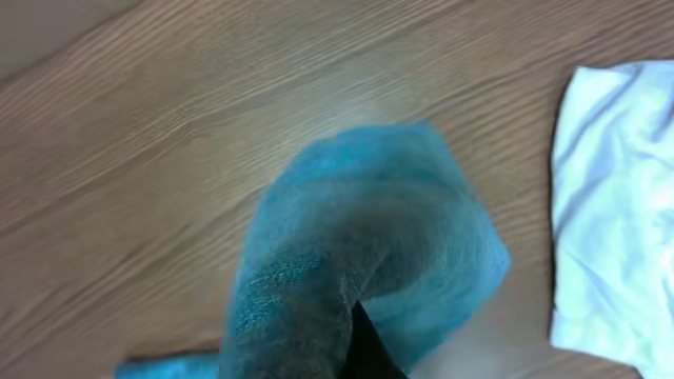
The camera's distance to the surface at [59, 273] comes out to sixteen inches.
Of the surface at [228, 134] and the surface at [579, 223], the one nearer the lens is the surface at [579, 223].
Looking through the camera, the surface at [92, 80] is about sixteen inches away.
